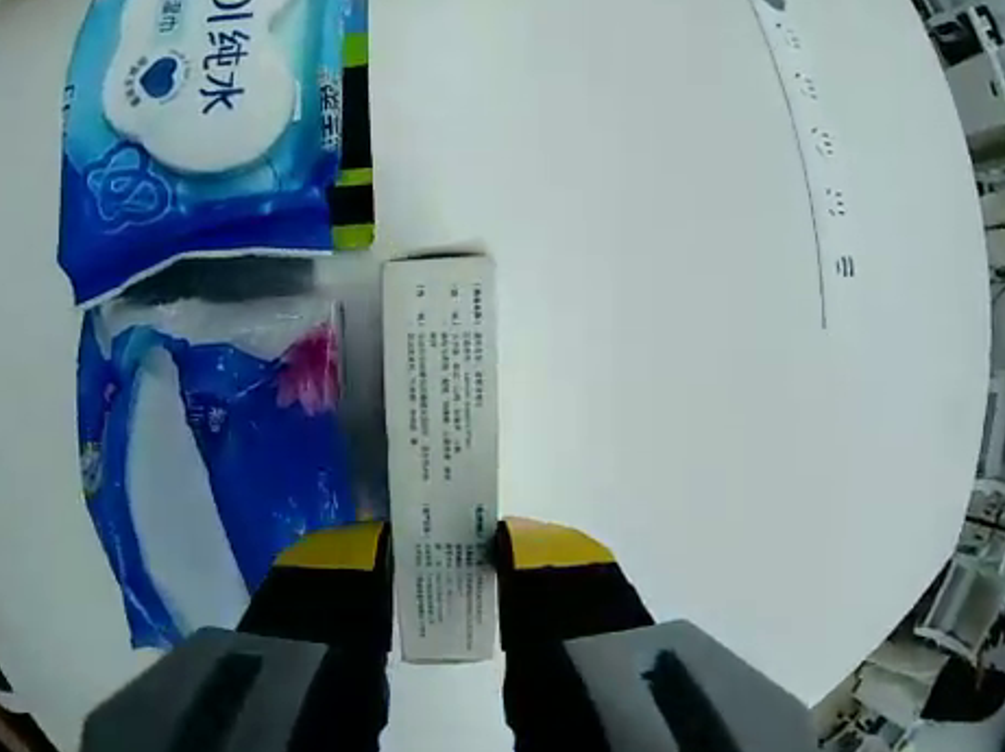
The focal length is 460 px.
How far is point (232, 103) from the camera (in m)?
0.126
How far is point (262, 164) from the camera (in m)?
0.131
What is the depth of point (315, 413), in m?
0.130
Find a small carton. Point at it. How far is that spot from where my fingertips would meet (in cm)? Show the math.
Where the fingertips would meet: at (483, 508), depth ≈ 12.8 cm
Small carton: at (443, 447), depth ≈ 10.8 cm
Forward = object depth - fingertip depth = 10.8 - 12.8 = -2.0 cm
Right of the fingertips ≈ -1.2 cm
Down from the fingertips ≈ -2.5 cm
Total distance = √(forward² + right² + down²) = √((-2.0)² + (-1.2)² + (-2.5)²) = 3.4 cm
